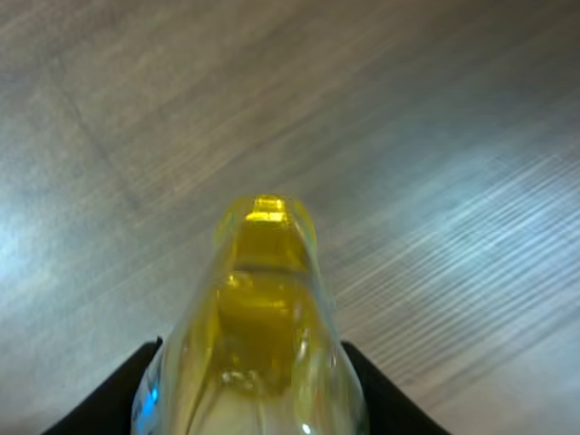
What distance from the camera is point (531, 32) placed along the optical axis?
10.13 inches

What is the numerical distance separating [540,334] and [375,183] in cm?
19.3

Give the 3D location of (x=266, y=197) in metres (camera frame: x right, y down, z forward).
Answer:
(-0.016, -0.013, 0.250)

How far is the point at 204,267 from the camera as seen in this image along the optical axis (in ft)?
0.836

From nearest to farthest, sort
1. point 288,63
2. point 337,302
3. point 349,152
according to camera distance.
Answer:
1. point 288,63
2. point 349,152
3. point 337,302

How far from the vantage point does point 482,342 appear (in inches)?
12.56

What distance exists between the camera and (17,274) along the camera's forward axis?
0.753 feet

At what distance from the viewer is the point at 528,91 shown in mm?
268

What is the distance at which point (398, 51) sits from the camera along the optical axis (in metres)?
0.243

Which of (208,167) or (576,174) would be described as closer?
(208,167)

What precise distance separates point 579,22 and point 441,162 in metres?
0.117

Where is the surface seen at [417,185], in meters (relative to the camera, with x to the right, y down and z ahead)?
(0.084, -0.021, 0.270)

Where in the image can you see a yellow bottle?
(265, 315)

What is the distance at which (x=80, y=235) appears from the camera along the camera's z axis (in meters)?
0.231

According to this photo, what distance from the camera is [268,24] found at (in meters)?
0.223

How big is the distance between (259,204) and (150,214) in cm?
6.9

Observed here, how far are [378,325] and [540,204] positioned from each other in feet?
0.467

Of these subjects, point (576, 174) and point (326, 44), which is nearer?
point (326, 44)
